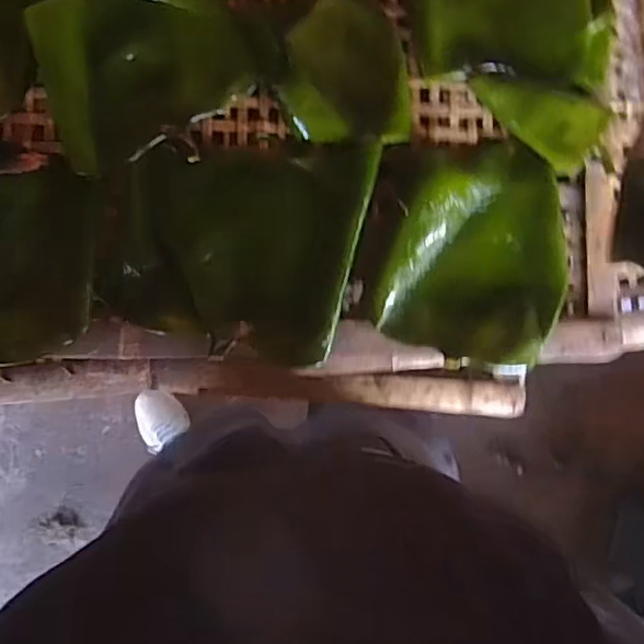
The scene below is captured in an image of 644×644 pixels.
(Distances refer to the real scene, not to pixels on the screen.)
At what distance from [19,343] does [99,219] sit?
0.135m

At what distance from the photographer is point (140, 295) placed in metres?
0.555

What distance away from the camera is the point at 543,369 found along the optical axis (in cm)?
163.3

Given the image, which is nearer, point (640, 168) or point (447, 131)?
point (640, 168)

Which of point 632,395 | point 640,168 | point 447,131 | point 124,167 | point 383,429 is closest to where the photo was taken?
point 640,168

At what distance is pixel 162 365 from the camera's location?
1.947ft

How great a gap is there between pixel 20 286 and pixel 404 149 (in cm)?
37.7

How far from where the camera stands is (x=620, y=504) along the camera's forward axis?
1.587m

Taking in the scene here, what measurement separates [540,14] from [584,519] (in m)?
1.329

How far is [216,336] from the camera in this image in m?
0.557

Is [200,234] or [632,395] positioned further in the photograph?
[632,395]

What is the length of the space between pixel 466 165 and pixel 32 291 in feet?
1.381

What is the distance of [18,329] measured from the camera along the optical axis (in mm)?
550

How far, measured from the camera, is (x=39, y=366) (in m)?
0.583

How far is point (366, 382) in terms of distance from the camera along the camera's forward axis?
698mm

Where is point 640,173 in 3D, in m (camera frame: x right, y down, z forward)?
(0.228, -0.109, 0.468)

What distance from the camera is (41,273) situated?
21.91 inches

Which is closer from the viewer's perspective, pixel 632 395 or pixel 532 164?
pixel 532 164

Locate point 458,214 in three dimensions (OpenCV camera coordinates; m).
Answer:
(0.125, -0.102, 0.590)

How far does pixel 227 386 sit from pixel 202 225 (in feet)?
0.523

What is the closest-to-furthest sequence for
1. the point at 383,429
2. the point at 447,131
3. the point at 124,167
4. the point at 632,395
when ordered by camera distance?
the point at 124,167 → the point at 447,131 → the point at 383,429 → the point at 632,395

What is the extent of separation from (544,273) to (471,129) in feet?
0.496

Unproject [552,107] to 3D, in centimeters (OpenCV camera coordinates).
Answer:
(21.6, -20.4, 59.7)
